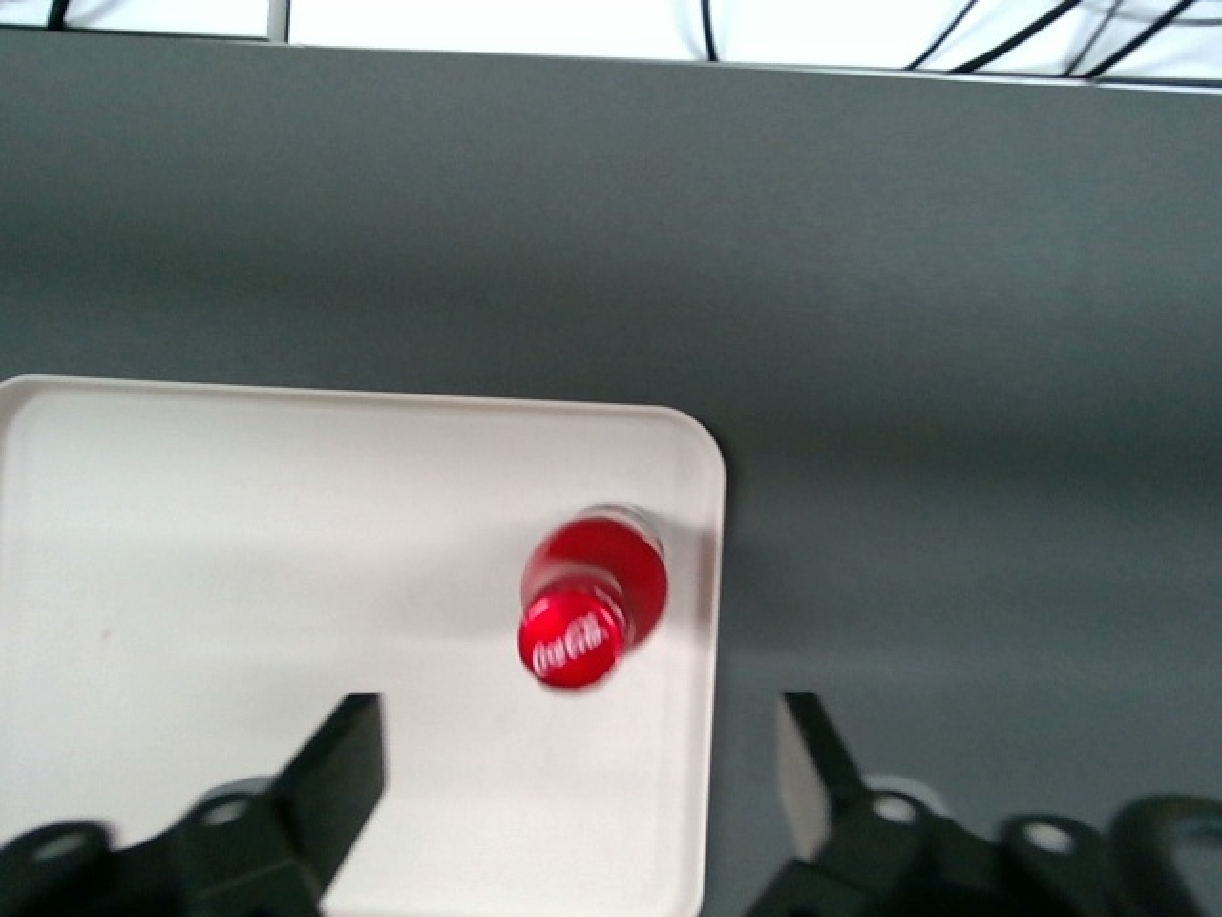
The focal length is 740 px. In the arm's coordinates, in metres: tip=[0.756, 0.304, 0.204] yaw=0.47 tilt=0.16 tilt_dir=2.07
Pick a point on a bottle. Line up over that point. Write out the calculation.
Bottle: at (594, 598)
Spot straight below the gripper: (583, 673)
Gap right in the picture ≈ 0.004 m
Gap up in the picture ≈ 0.019 m
Picture right, in the arm's axes = (cos(yaw), sin(yaw)) = (cos(0.47), sin(0.47)) = (0.892, 0.453)
Picture up, in the arm's axes = (-sin(yaw), cos(yaw)) = (-0.453, 0.892)
Move = gap right × picture right + gap up × picture up = 0.004 × (0.892, 0.453) + 0.019 × (-0.453, 0.892) = (-0.005, 0.019) m
Target = tip + move = (0.756, 0.304) + (-0.005, 0.019) = (0.751, 0.323) m
Length of the move = √((-0.005)² + 0.019²) = 0.01965 m
Lined up already (within 0.02 m)? 0.01965 < 0.02, so yes
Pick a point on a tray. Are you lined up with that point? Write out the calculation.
Tray: at (230, 572)
Spot straight below the gripper: (583, 673)
Gap right in the picture ≈ -0.187 m
Gap up in the picture ≈ 0.007 m
Picture right, in the arm's axes = (cos(yaw), sin(yaw)) = (cos(0.47), sin(0.47)) = (0.892, 0.453)
Picture up, in the arm's axes = (-sin(yaw), cos(yaw)) = (-0.453, 0.892)
Move = gap right × picture right + gap up × picture up = -0.187 × (0.892, 0.453) + 0.007 × (-0.453, 0.892) = (-0.170, -0.078) m
Target = tip + move = (0.756, 0.304) + (-0.170, -0.078) = (0.586, 0.226) m
Length of the move = √((-0.170)² + (-0.078)²) = 0.187 m
Lined up (within 0.02 m)? 0.187 ≥ 0.02, so no
